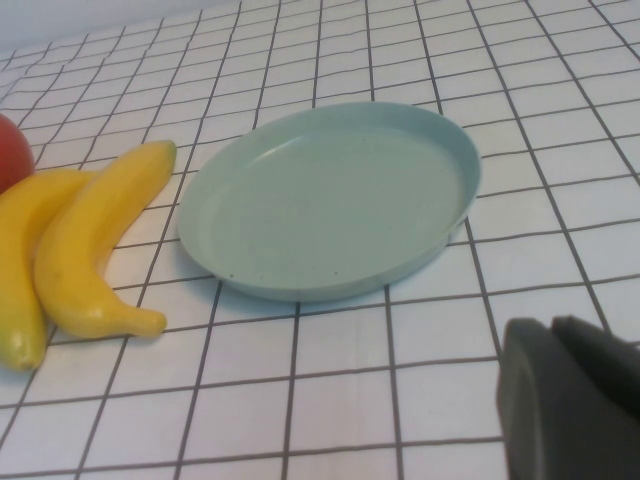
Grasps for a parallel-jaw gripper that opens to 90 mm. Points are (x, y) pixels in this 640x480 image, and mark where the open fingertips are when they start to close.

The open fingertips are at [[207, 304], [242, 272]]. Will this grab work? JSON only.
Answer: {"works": true}

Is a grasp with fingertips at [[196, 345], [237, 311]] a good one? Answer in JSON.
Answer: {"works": false, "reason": "misses"}

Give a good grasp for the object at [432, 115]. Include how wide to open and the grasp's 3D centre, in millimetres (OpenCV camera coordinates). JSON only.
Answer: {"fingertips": [[163, 234], [232, 220]], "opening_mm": 48, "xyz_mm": [-82, -18, 414]}

